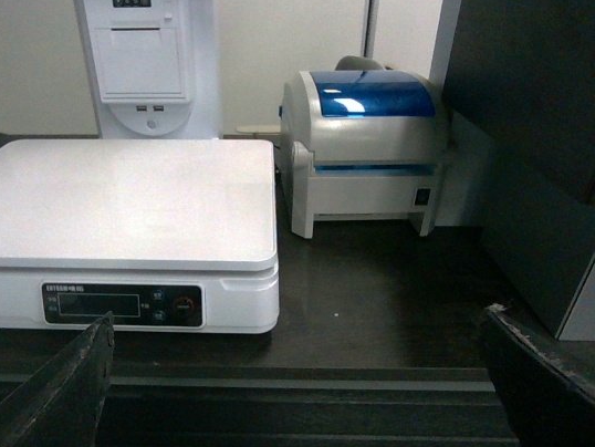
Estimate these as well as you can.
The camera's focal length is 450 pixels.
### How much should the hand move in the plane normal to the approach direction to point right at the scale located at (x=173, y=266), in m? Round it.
Left: 0.07 metres, down: 0.13 metres.

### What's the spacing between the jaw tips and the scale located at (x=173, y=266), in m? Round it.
0.26 metres.

